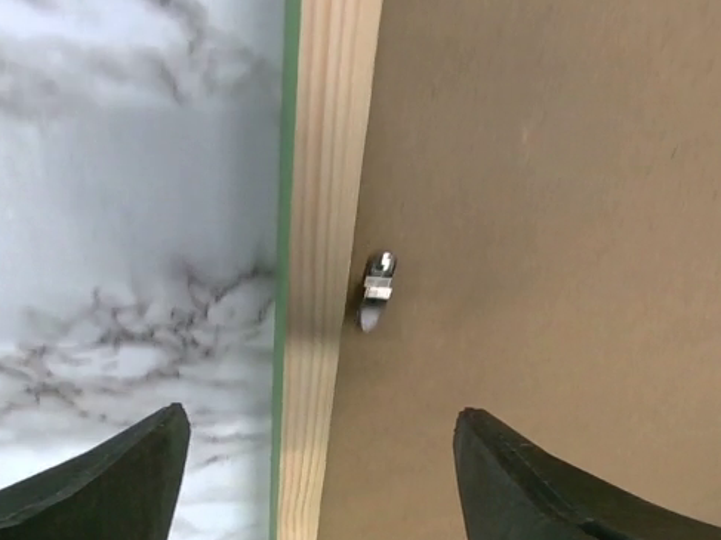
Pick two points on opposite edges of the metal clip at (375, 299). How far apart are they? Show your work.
Actual size: about 2.3 cm
Edge pixels: (370, 331), (384, 252)
Size in pixels = sqrt((384 - 370)^2 + (331 - 252)^2) = 80 px
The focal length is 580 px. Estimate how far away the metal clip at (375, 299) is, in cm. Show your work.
Depth = focal length * actual size / size in pixels = 580 * 2.3 / 80 = 16.7 cm
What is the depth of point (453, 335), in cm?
17.8
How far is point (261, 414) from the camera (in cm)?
19.5
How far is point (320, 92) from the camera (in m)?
0.118
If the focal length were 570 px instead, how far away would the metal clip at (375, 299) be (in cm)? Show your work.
Depth = focal length * actual size / size in pixels = 570 * 2.3 / 80 = 16.4 cm
